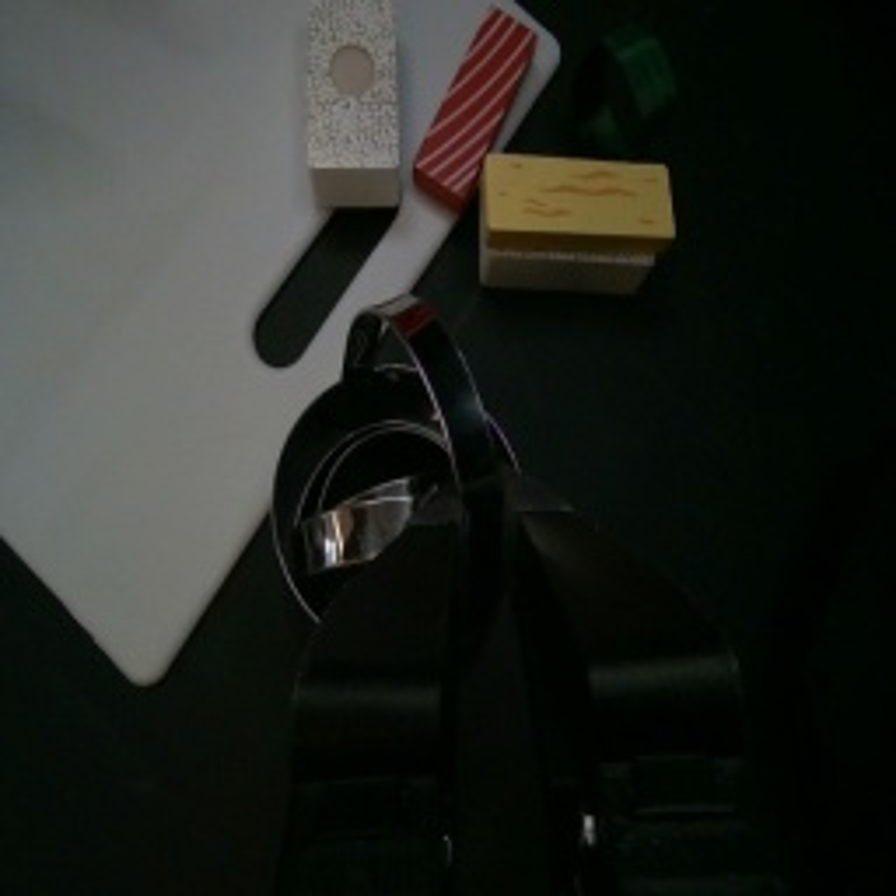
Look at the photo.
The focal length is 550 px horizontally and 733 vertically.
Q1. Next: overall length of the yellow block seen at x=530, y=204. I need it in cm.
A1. 7.8 cm.

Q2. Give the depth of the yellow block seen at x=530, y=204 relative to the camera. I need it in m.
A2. Approximately 0.223 m.

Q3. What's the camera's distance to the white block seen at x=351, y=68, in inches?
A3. It's roughly 9.3 in from the lens.

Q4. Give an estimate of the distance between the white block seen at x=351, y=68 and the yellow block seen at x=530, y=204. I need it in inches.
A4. Somewhere around 3.6 in.

